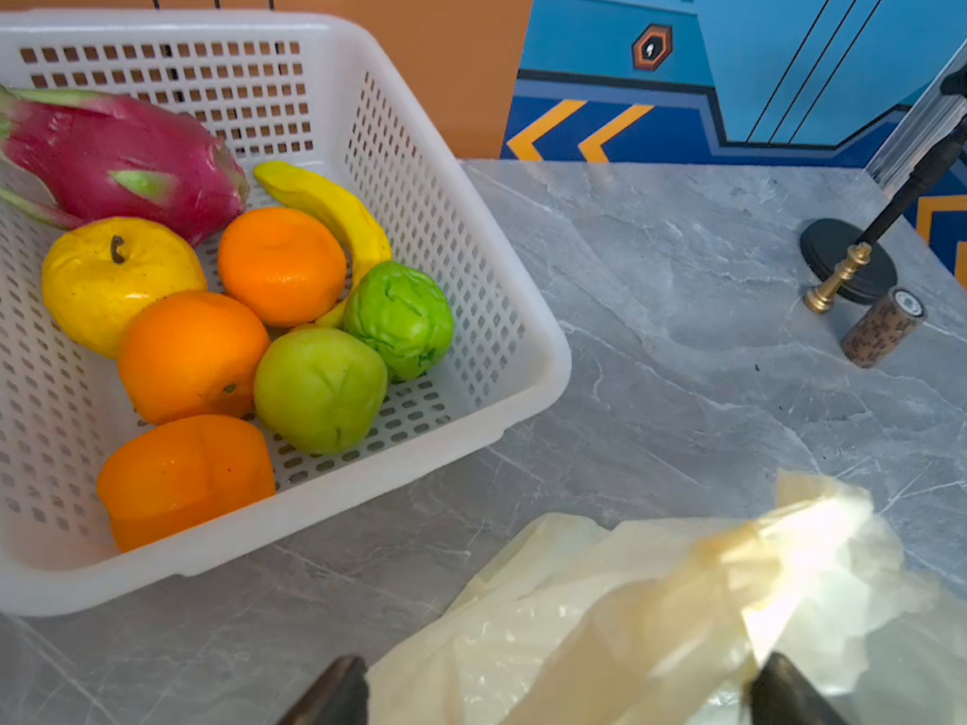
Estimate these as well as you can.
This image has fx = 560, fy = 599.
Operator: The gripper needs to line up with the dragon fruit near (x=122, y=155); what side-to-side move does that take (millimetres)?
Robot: About 257 millimetres to the left.
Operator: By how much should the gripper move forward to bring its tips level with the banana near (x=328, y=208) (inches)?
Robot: Approx. 14.1 inches.
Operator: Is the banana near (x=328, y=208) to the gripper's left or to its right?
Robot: Left!
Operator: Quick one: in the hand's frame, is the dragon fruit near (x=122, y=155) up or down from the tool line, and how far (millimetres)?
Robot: Move the gripper 46 millimetres up.
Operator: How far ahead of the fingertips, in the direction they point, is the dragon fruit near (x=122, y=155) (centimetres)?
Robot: About 28.1 centimetres.
